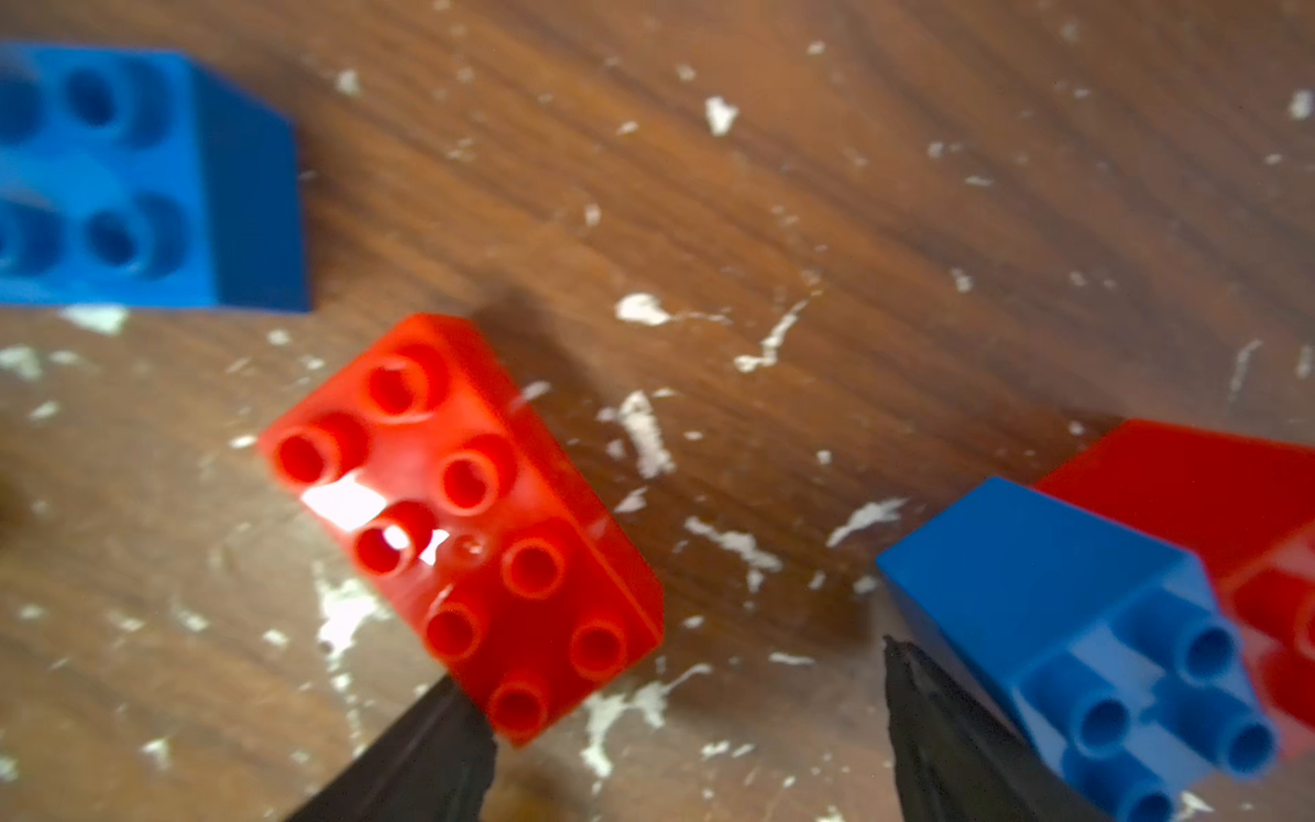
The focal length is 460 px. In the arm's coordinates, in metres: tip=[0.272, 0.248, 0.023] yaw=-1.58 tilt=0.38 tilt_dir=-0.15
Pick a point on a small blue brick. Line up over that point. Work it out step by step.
Small blue brick: pixel (148, 166)
Going straight down, the gripper lands at: (680, 666)
Offset right in the image ≈ -0.074 m
Offset up in the image ≈ 0.083 m
Image right, in the arm's axes = (cos(yaw), sin(yaw)) = (cos(-1.58), sin(-1.58)) = (-0.009, -1.000)
Image up, in the arm's axes = (-sin(yaw), cos(yaw)) = (1.000, -0.009)
Move = offset right · image right + offset up · image up = -0.074 · (-0.009, -1.000) + 0.083 · (1.000, -0.009) = (0.084, 0.073) m
Goal = tip + move = (0.272, 0.248) + (0.084, 0.073) = (0.356, 0.321) m
Length of the move = √(0.084² + 0.073²) = 0.111 m
Lined up already (within 0.02 m)? 0.111 ≥ 0.02, so no
